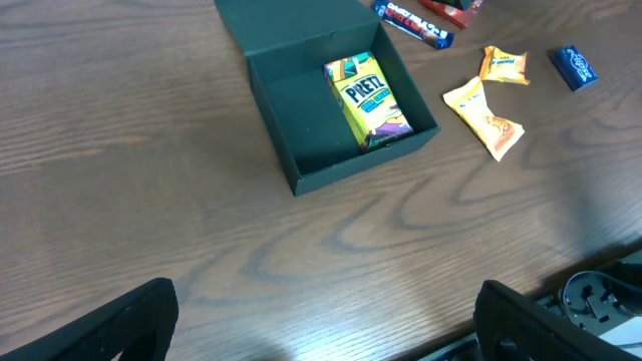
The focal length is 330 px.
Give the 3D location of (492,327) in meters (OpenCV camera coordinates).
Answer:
(0.045, 0.039, 0.086)

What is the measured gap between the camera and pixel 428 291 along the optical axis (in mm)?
434

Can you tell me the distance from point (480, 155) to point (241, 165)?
363mm

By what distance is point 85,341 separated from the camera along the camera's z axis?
0.062 m

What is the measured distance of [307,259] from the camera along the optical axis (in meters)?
0.428

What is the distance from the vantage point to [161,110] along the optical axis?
0.464 metres

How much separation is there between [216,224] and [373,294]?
0.226 metres

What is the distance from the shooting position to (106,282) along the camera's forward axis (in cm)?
39.2

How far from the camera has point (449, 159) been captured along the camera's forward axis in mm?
495

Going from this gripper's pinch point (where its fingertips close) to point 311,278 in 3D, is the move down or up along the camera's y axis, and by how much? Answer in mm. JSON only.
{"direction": "down", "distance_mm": 93}

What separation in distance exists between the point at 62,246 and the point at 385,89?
0.469m

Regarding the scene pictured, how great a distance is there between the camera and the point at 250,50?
0.418 meters

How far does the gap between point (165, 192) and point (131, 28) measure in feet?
0.892

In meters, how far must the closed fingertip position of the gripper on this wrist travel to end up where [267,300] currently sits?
0.340

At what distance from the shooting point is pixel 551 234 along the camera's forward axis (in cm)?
47.9

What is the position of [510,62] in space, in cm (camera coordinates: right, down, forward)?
(30.5, -19.3, 52.9)

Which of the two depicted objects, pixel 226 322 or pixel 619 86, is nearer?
pixel 226 322

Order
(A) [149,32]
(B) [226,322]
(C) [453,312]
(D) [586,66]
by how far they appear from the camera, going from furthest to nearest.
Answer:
(D) [586,66], (A) [149,32], (C) [453,312], (B) [226,322]

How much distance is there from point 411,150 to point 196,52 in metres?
0.359

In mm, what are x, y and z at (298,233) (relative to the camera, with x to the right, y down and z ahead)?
(-34, 70, 436)

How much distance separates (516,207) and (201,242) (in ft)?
1.486

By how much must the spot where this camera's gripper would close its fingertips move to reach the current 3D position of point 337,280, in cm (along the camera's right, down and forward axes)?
(1.9, 9.6, 33.0)

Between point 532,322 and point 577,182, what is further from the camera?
point 577,182

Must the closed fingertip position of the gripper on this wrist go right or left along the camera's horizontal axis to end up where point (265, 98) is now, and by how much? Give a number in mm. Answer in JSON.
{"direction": "left", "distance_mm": 71}

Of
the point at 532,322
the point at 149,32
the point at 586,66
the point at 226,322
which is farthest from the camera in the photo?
the point at 586,66

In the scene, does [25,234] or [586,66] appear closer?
[25,234]

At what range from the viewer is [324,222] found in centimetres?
44.5
